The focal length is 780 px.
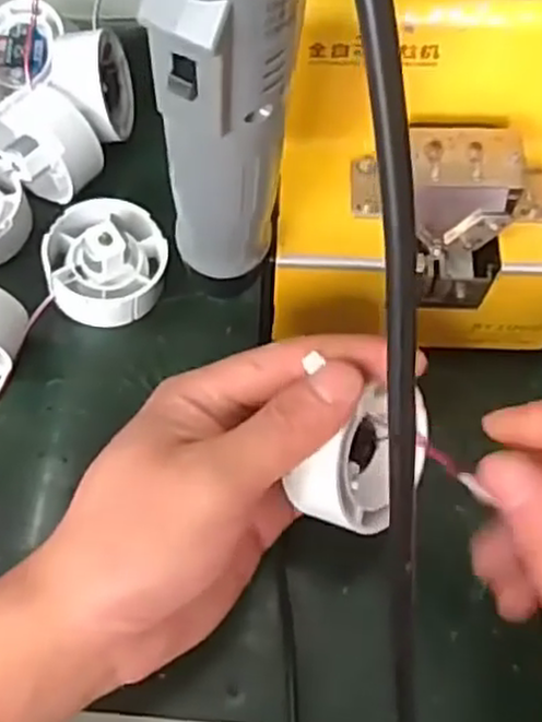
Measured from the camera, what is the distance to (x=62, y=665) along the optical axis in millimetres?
236

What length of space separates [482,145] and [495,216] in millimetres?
26

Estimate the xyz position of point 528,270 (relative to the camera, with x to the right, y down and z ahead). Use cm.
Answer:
(9.4, -3.4, 29.1)

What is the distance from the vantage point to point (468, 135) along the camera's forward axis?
0.279 m

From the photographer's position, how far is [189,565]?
0.232m

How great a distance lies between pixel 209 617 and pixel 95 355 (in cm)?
13.6

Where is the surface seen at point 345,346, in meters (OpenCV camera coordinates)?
(0.024, -0.005, 0.255)

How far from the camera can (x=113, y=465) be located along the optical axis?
0.240m

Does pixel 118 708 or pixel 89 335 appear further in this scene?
pixel 89 335

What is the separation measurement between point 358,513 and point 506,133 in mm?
144

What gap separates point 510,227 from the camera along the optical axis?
0.295 metres

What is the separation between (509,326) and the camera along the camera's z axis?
334 millimetres

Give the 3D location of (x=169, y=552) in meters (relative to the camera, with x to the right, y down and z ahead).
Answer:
(-0.029, 0.054, 0.229)

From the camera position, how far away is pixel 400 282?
13.5 cm

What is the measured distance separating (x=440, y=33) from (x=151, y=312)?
0.176 m

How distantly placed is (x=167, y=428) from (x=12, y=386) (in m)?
0.133

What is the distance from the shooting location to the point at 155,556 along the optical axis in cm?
22.8

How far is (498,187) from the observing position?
0.921ft

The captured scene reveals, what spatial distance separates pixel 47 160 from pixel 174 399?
170 mm
